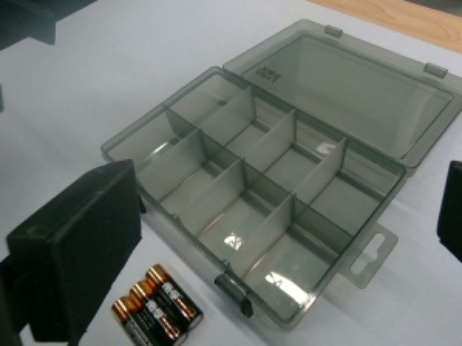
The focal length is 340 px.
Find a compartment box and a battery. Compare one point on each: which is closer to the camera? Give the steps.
Compartment box: pixel (277, 152), depth: about 28.7 cm
Battery: pixel (173, 295), depth: about 22.1 cm
Depths: 22.1 < 28.7
Answer: battery
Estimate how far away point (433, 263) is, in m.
0.229
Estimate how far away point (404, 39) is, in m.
0.375
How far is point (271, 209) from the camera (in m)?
0.265
